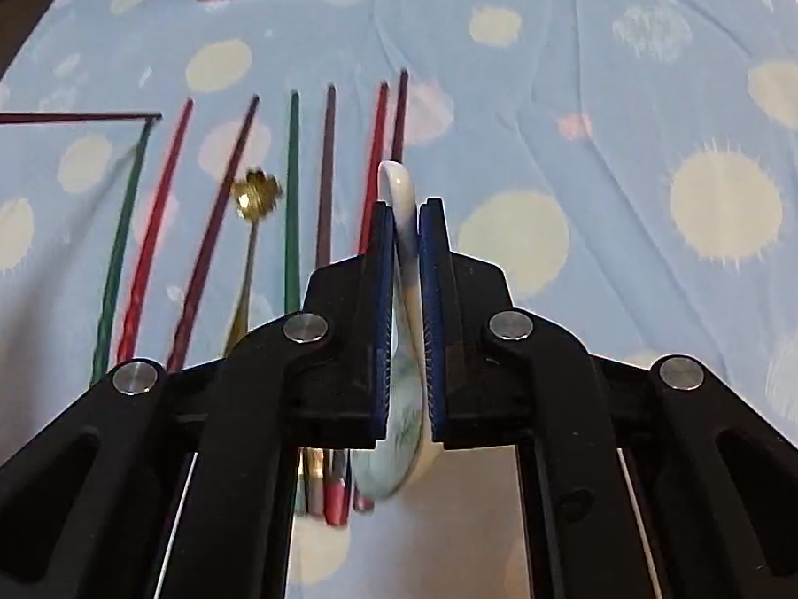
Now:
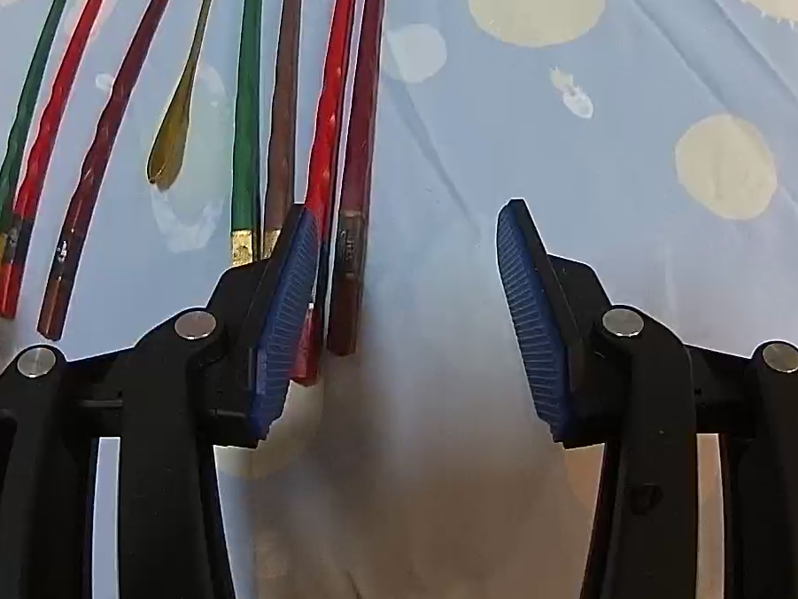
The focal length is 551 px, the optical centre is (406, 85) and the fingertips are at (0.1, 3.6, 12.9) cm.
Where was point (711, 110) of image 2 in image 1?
[638, 349]
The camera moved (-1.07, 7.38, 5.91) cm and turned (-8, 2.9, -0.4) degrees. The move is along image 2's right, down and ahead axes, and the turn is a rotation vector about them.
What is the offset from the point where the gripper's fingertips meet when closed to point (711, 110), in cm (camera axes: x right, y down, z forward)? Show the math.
Same point in image 1: (638, 349)
Lens distortion: too large to triangulate
Depth by eye ≈ 15.4 cm
Right of the camera ≈ 9.6 cm
Down from the camera ≈ 0.8 cm
Offset = (right, down, depth) - fingertips = (9.6, 0.8, 15.4) - (0.1, 3.6, 12.9) = (9.5, -2.8, 2.5) cm
Is that point where the fingertips would close? no
